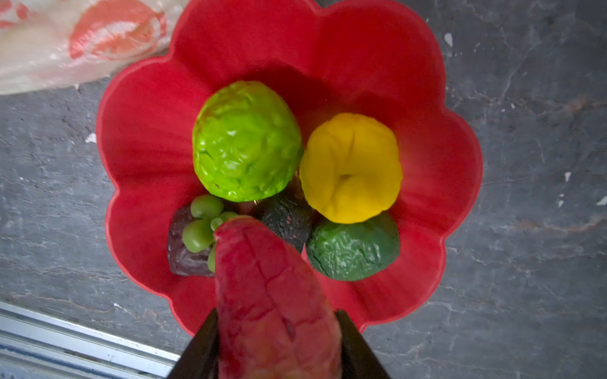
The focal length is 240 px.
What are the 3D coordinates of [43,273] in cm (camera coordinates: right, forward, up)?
(-26.3, 21.4, -7.9)

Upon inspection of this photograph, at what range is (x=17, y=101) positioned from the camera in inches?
6.47

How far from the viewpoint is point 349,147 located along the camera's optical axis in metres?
0.135

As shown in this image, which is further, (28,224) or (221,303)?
(28,224)

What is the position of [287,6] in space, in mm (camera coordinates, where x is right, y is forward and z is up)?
(-9, 125, 93)

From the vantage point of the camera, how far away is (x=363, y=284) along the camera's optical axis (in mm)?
215

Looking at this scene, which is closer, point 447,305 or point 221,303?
point 221,303

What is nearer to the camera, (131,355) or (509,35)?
(509,35)

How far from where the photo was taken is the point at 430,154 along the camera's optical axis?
17.4cm

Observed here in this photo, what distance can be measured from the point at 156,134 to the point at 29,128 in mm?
122

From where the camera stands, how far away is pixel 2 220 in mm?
193

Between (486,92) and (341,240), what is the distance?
0.161 metres

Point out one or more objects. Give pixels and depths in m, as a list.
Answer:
- red strawberry [272,294]: 0.073 m
- yellow lemon [352,168]: 0.138 m
- red flower-shaped plate [250,34]: 0.139 m
- green avocado [354,247]: 0.169 m
- bumpy lime-green fruit [246,143]: 0.122 m

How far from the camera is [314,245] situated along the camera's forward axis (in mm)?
186

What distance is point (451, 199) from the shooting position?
0.581 ft

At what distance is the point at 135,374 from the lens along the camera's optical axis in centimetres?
26.7

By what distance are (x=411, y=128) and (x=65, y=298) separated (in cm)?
36.0

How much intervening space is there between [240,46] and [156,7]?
0.048 meters
